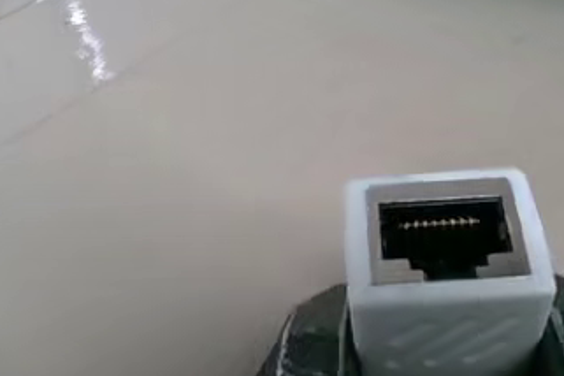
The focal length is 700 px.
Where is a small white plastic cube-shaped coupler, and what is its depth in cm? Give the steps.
Position in the image: (448, 299)
Opposite edges: (352, 322), (554, 294)
Size in pixels = √((554 − 352)² + (322 − 294)²) = 204 px
Real size ≈ 2.0 cm
Distance = focal length × real size / size in pixels = 700 × 2.0 / 204 = 6.9 cm
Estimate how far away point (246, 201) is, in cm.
12.1
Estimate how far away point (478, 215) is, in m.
0.079
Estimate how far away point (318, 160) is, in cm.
12.7
